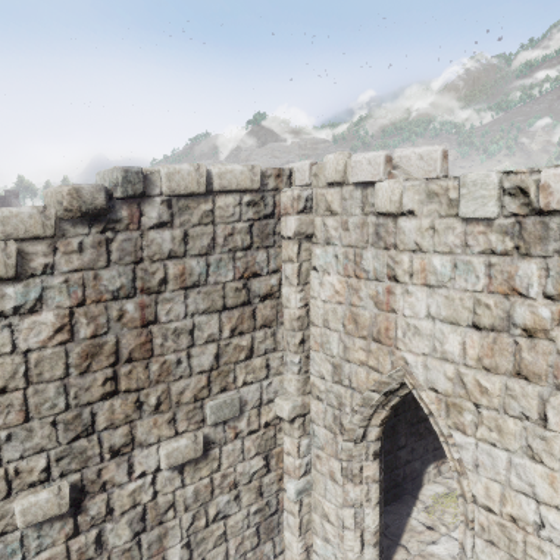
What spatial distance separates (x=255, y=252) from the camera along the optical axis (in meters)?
7.07

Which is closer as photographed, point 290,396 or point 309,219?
point 309,219

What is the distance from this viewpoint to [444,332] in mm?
5294

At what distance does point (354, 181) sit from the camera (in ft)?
20.3

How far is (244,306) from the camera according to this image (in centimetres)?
708

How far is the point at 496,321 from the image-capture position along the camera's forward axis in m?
4.75

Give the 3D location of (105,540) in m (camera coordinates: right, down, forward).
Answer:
(-2.28, 3.44, 6.31)

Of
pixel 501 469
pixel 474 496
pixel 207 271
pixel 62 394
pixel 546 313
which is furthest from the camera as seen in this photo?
pixel 207 271

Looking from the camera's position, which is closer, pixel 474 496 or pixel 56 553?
pixel 474 496

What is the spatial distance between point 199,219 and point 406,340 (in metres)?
3.19

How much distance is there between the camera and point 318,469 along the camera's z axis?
7.64 metres

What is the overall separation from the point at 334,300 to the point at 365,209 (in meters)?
1.44

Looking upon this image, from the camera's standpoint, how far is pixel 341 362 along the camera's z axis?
22.4 ft

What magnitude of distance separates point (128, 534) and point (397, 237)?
537 centimetres

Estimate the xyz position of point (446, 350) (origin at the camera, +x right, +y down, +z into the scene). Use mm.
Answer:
(1938, 822, 5285)

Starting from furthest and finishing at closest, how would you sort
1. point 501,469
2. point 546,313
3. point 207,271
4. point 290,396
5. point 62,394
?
1. point 290,396
2. point 207,271
3. point 62,394
4. point 501,469
5. point 546,313

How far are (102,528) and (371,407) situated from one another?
388cm

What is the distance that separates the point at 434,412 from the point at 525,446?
43.0 inches

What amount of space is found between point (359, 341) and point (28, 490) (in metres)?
4.44

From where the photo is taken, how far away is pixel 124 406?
626 cm

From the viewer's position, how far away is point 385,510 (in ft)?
31.3

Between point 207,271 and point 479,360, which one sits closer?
point 479,360

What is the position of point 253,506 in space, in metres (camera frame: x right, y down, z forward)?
(-0.41, 3.73, 7.67)
